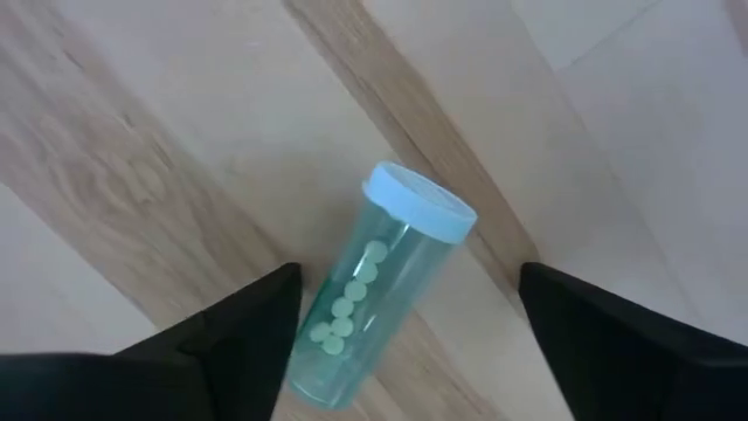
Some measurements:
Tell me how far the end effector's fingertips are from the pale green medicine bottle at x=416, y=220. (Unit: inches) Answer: 1.1
